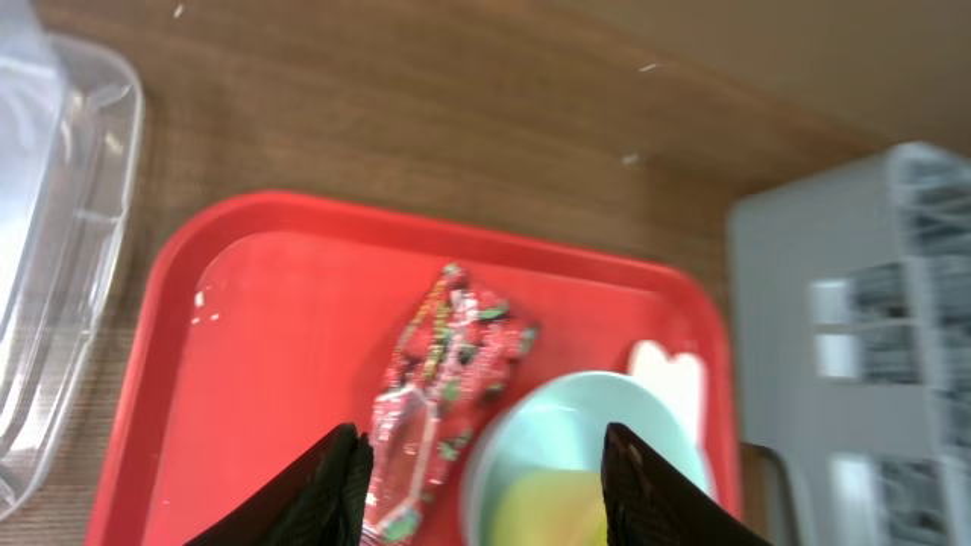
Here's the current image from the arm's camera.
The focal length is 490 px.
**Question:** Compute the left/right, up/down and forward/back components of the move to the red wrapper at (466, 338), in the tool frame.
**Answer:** left: 0.4 inches, down: 2.4 inches, forward: 5.2 inches

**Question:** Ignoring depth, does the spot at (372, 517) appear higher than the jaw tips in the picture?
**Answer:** no

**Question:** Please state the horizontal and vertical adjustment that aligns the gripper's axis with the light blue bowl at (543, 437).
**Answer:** right: 1.1 inches, down: 3.9 inches

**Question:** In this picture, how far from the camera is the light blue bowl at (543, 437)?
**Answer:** 9.2 inches

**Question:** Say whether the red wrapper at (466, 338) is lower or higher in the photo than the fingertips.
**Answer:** higher

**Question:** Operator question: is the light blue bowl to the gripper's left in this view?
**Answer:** no

